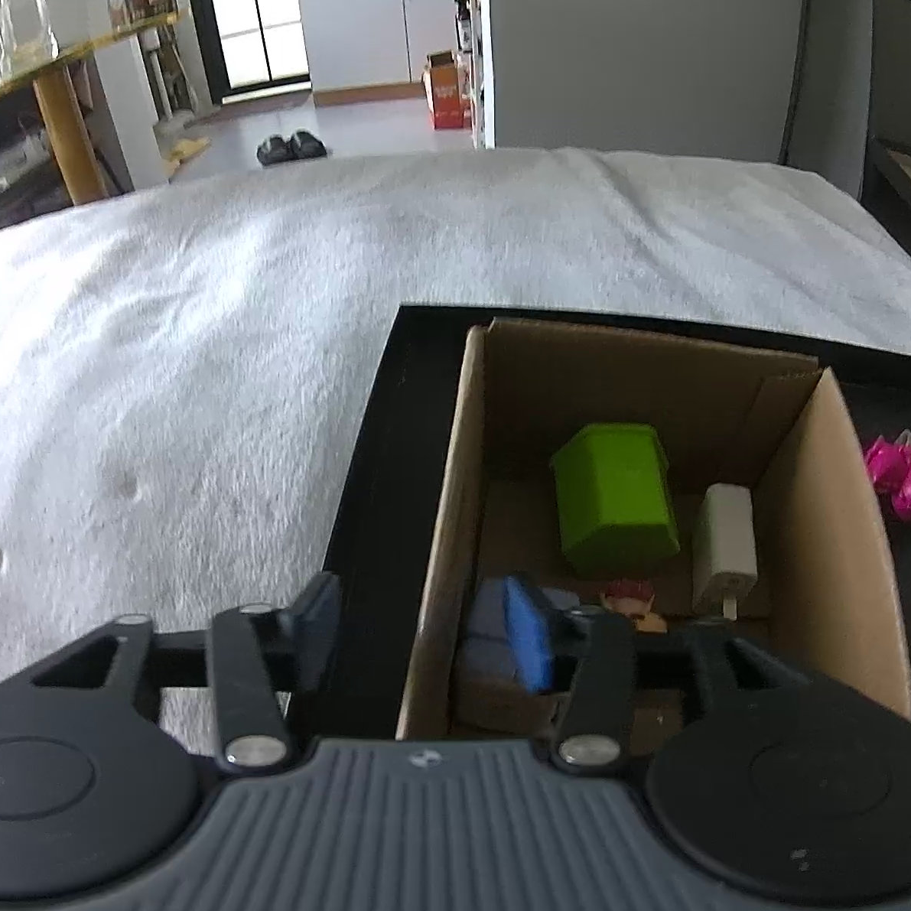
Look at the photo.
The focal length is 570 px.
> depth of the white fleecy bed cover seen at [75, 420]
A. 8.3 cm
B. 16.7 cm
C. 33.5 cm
C. 33.5 cm
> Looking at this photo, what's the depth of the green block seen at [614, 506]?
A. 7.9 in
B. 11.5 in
A. 7.9 in
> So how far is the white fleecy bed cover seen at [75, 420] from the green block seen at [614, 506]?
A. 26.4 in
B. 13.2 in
B. 13.2 in
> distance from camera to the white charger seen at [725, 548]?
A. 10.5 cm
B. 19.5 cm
B. 19.5 cm
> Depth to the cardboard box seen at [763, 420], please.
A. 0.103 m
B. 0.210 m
B. 0.210 m
